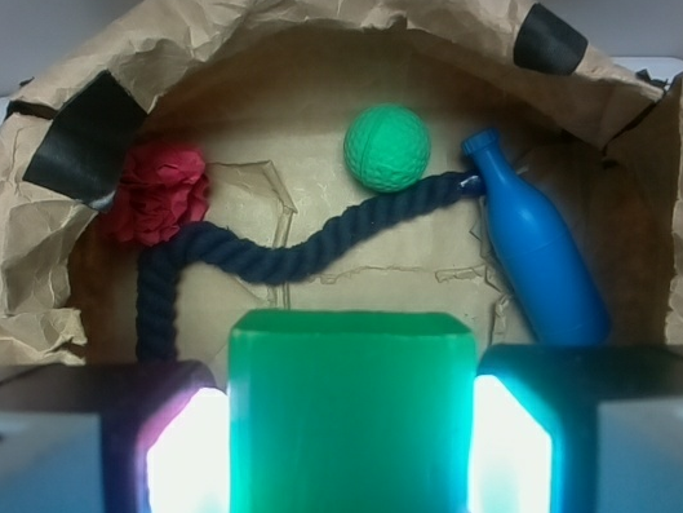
The horizontal direction the green block seen at 351,405 must move in the image to reach the blue bottle is right.
In this photo, the way the blue bottle must go, left or right, to reach the dimpled green ball is left.
Considering only the image's vertical axis, the way the dimpled green ball lies from the green block seen at 351,405 is up.
